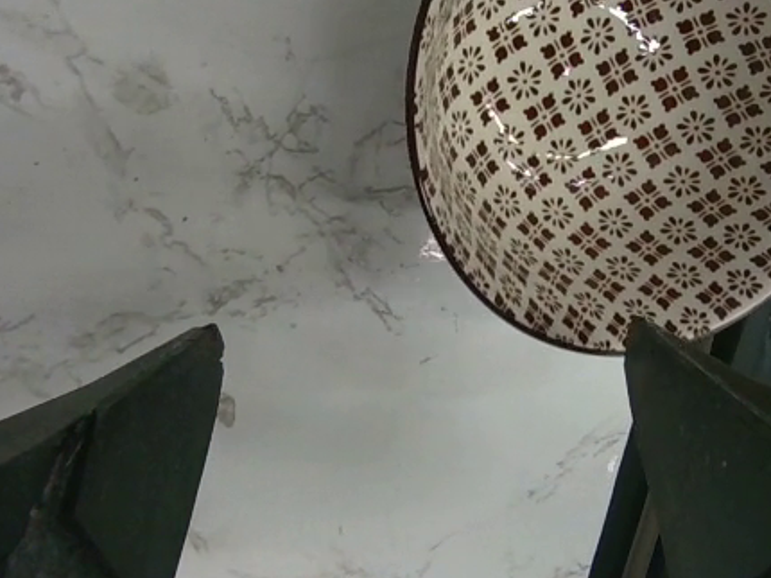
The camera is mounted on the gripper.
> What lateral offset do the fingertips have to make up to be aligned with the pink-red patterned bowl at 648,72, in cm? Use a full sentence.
Lining my fingers up with the pink-red patterned bowl at 648,72 takes a sideways move of 6.3 centimeters to the right.
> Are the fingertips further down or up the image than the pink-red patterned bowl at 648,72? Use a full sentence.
In the image, the fingertips appear further down.
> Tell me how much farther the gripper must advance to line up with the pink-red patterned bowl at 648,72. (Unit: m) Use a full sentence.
Ignoring sideways offset, the pink-red patterned bowl at 648,72 is ahead of the fingertips along the approach axis by 0.082 meters.
